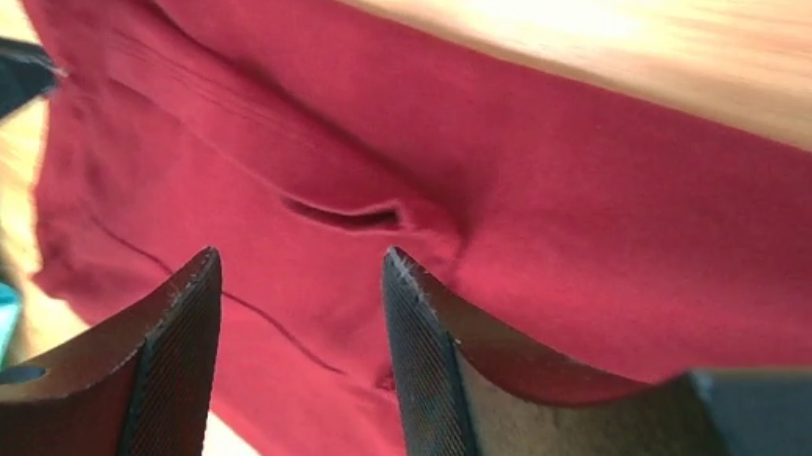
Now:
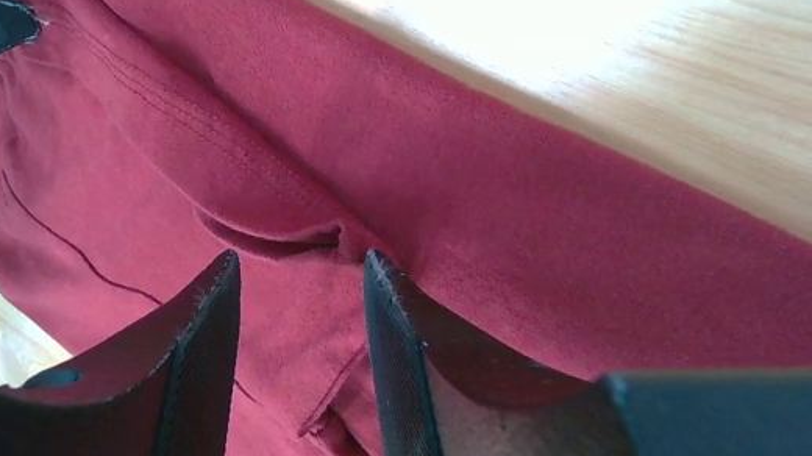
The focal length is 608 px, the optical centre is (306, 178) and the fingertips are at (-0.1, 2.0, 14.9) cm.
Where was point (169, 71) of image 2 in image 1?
[243, 82]
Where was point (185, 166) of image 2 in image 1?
[262, 159]
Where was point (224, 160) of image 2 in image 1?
[296, 150]
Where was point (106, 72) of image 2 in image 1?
[188, 91]
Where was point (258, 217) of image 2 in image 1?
[330, 196]
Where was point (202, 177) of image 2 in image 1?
[277, 166]
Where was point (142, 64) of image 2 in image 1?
[221, 80]
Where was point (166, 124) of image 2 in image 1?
[244, 125]
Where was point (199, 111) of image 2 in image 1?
[271, 112]
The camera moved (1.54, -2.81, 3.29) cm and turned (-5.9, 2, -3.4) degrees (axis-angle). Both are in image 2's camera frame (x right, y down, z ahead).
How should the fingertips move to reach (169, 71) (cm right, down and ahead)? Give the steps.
Match in image 1: (243, 82)
Lens distortion: small
With the camera's turn undone = (243, 82) rotated by (5.9, -2, 3.4) degrees = (228, 12)
Shift in x = 228 − 169 = 59 px
Pixels from centre = 228 − 306 = -78 px
Depth = (focal length × move right − pixels from centre × move ahead) ÷ shift = (608 × 1.54 − (-78) × 3.29) ÷ 59 = (936.32 − (-256.62)) ÷ 59 = 1192.94 ÷ 59 = 20.2 cm
Right of the camera = (x − centre x) × depth ÷ focal length = (169 − 306) × 20.2 ÷ 608 = -4.6 cm
Down from the camera = (y − centre y) × depth ÷ focal length = (71 − 178) × 20.2 ÷ 608 = -3.6 cm
Offset = (right, down, depth) − fingertips = (-4.6, -3.6, 20.2) − (-0.1, 2.0, 14.9) = (-4.5, -5.6, 5.3) cm
Between the fingers? no
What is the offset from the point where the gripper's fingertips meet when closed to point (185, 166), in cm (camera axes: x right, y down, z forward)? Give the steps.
Match in image 1: (262, 159)
Lens distortion: small
With the camera's turn undone = (262, 159) rotated by (5.9, -2, 3.4) degrees = (243, 93)
Shift in y = 93 − 166 = -73 px
Pixels from centre = 93 − 178 = -85 px
Depth = (focal length × move down − pixels from centre × move ahead) ÷ shift = (608 × (-2.81) − (-85) × 3.29) ÷ (-73) = (-1708.48 − (-279.65)) ÷ (-73) = -1428.83 ÷ (-73) = 19.6 cm
Right of the camera = (x − centre x) × depth ÷ focal length = (185 − 306) × 19.6 ÷ 608 = -3.9 cm
Down from the camera = (y − centre y) × depth ÷ focal length = (166 − 178) × 19.6 ÷ 608 = -0.4 cm
Offset = (right, down, depth) − fingertips = (-3.9, -0.4, 19.6) − (-0.1, 2.0, 14.9) = (-3.8, -2.4, 4.7) cm
Between the fingers? no
